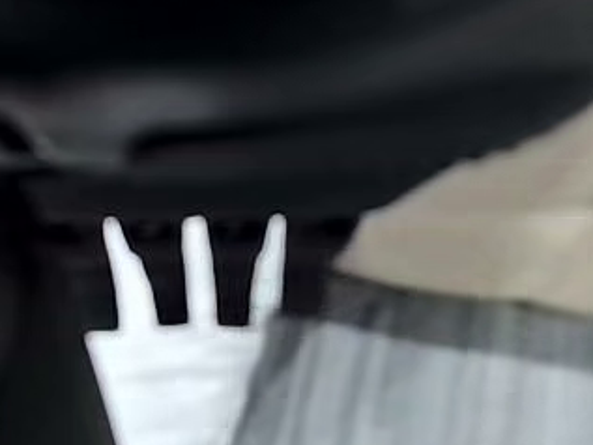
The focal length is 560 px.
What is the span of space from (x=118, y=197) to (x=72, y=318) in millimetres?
15

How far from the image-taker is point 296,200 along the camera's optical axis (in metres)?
0.068

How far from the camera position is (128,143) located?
0.054 meters

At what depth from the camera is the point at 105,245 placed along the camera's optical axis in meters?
0.097

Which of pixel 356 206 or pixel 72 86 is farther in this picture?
pixel 356 206

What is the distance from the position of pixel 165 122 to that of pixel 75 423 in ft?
0.110

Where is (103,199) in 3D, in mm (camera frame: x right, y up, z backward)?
(-21, 3, -60)

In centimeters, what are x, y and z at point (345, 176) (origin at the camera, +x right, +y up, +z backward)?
(0.5, 0.5, -6.5)

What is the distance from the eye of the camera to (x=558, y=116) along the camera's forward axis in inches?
2.69

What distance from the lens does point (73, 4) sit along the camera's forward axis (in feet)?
0.149

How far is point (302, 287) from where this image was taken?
0.144 meters

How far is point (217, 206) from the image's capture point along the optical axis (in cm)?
6.5

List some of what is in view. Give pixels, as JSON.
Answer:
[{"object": "white cushion", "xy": [173, 402]}]

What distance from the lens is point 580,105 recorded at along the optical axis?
0.224ft

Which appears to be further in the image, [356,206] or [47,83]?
[356,206]
